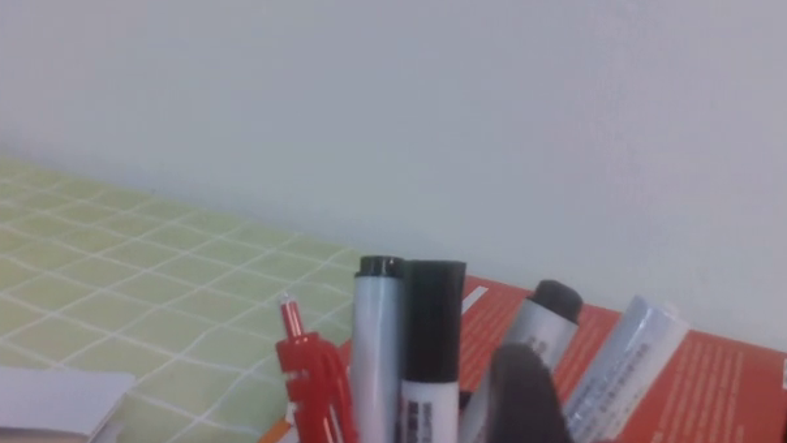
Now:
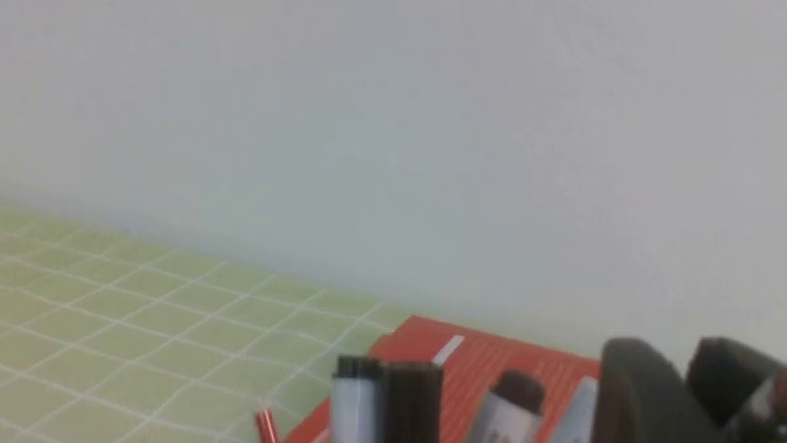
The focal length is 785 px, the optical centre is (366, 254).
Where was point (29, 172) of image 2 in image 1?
[60, 132]
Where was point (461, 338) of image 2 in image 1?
[485, 289]
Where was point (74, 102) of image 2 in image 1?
[106, 61]
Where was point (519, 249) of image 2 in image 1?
[544, 207]
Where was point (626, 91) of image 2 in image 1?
[657, 46]
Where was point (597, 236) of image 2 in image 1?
[624, 193]
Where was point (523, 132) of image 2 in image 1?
[552, 88]
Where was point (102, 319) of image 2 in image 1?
[130, 268]
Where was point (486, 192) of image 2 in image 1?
[513, 149]
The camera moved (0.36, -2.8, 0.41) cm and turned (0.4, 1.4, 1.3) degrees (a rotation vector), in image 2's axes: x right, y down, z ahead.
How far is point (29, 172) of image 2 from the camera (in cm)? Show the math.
In image 1: (60, 132)
Lens distortion: small
Corrected for the turn = (60, 132) rotated by (-0.4, -1.4, -1.3) degrees = (35, 144)
Disparity in y = 144 - 172 = -28 px
Pixels from centre = 144 - 254 = -110 px
Depth = (focal length * move down - pixels from centre * move ahead) / disparity = (785 * (-2.8) - (-110) * 0.41) / (-28) = (-2198 - (-45.1)) / (-28) = -2152.9 / (-28) = 76.9 cm
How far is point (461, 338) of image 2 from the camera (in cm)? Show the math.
In image 1: (485, 289)
Lens distortion: small
Corrected for the turn = (485, 289) rotated by (-0.4, -1.4, -1.3) degrees = (466, 292)
Disparity in y = 292 - 338 = -46 px
Pixels from centre = 292 - 254 = 38 px
Depth = (focal length * move down - pixels from centre * move ahead) / disparity = (785 * (-2.8) - 38 * 0.41) / (-46) = (-2198 - 15.58) / (-46) = -2213.58 / (-46) = 48.1 cm
